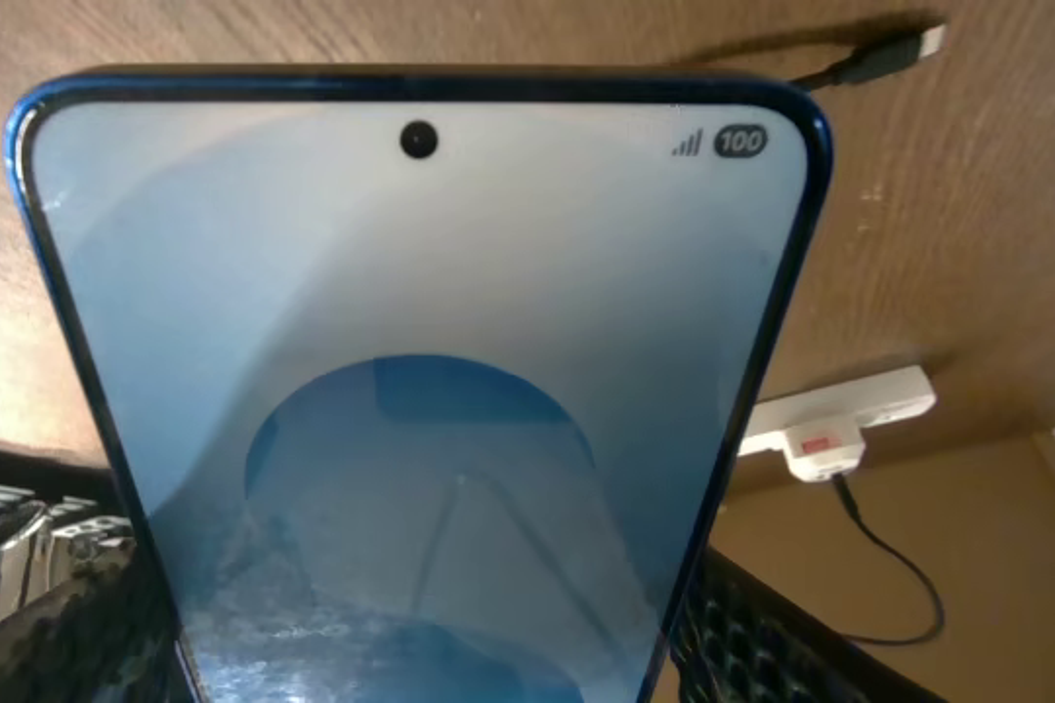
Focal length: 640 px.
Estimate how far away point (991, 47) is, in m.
0.194
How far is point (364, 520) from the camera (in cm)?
8.0
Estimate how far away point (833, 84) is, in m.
0.199
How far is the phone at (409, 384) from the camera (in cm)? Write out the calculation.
Actual size ≈ 7.5 cm
Endpoints: (83, 383), (757, 387)
Size in the image = sqrt((757 - 83)^2 + (387 - 383)^2) = 674 px
Distance = focal length * actual size / size in the image = 640 * 7.5 / 674 = 7.1 cm
